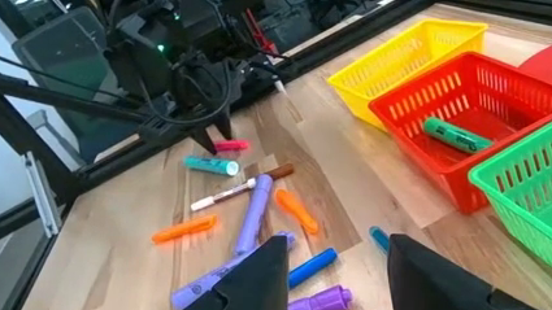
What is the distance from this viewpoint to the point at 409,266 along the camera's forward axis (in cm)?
8.4

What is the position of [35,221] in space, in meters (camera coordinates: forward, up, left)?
(0.798, -0.124, 0.445)

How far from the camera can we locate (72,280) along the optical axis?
521 mm

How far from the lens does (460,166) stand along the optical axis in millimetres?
273

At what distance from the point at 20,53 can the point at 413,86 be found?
288.3cm

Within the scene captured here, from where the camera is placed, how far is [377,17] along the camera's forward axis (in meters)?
0.776

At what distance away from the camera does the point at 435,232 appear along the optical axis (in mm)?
310

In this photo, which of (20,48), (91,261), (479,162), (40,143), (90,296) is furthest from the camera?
(20,48)

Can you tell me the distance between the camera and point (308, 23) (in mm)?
3351

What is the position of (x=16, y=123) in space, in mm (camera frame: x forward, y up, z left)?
(708, 50, 420)

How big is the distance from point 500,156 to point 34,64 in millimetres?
3017

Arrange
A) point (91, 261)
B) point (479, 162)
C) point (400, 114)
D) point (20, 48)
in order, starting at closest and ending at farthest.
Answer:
1. point (479, 162)
2. point (400, 114)
3. point (91, 261)
4. point (20, 48)

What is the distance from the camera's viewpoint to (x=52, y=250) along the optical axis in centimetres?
62.3

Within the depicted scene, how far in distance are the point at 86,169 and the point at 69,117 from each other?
188.3cm

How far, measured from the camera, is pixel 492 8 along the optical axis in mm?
587

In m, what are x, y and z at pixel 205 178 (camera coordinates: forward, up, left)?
(0.582, -0.033, 0.095)

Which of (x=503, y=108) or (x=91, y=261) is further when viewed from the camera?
(x=91, y=261)

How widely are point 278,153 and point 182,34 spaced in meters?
0.182

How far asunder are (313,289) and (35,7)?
375.0 cm

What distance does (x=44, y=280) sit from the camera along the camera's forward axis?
1.828ft

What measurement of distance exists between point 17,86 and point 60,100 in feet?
0.204

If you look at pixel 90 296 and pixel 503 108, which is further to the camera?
pixel 90 296

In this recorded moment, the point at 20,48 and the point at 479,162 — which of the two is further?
the point at 20,48
